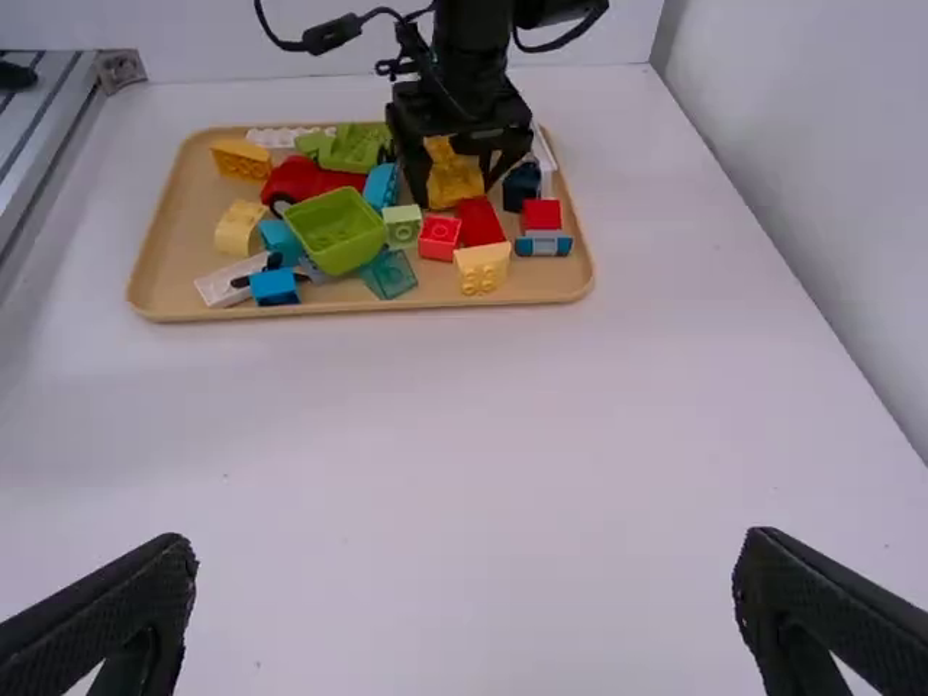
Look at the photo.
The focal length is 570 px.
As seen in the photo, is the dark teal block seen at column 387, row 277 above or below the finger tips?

In the photo, the dark teal block seen at column 387, row 277 is above the finger tips.

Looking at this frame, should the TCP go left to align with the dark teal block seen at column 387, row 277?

Yes

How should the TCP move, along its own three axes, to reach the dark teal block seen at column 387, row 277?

The TCP reaches the dark teal block seen at column 387, row 277 after a tool-frame translation of 6.6 cm to the left, 7.3 cm down and 37.4 cm forward.

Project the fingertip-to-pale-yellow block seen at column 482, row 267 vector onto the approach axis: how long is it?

The fingertips would draw level with the pale-yellow block seen at column 482, row 267 after a forward move of 36.5 cm.

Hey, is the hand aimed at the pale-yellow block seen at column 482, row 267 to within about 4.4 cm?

No

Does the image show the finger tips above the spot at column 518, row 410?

No.

